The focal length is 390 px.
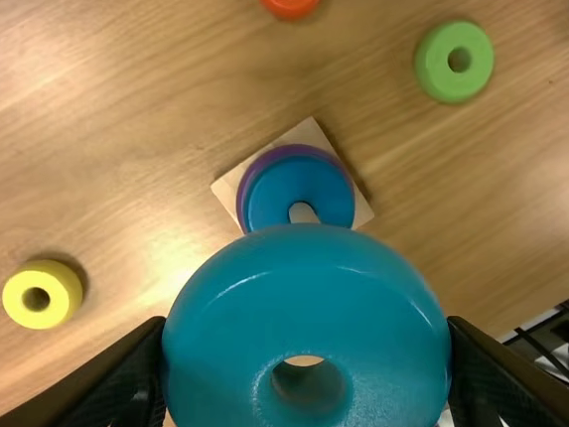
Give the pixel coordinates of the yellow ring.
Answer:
[19,304]

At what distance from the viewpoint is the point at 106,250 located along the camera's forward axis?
0.29m

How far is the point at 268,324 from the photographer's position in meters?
0.07

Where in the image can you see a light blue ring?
[307,261]

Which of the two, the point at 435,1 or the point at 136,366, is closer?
the point at 136,366

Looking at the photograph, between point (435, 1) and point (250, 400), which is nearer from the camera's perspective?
point (250, 400)

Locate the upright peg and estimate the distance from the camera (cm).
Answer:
[302, 213], 22.4 cm

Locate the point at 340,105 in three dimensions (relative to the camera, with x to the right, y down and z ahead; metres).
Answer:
(0.040, -0.077, 0.276)

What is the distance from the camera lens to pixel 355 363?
0.07 m

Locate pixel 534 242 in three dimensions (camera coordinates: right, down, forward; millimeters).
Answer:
(206, 24, 309)

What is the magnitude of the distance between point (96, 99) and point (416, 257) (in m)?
0.26

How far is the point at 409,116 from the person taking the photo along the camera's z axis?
0.922 ft

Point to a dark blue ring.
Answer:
(272, 195)

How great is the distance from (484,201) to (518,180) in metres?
0.03

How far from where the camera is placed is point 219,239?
291mm

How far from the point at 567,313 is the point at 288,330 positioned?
0.39 meters

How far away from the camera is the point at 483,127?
28.6cm

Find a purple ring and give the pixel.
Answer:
(295, 151)

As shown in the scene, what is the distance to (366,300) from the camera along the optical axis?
0.233 ft

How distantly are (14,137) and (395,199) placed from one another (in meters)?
0.27

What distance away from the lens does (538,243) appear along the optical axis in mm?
309

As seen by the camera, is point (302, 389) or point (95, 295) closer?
point (302, 389)
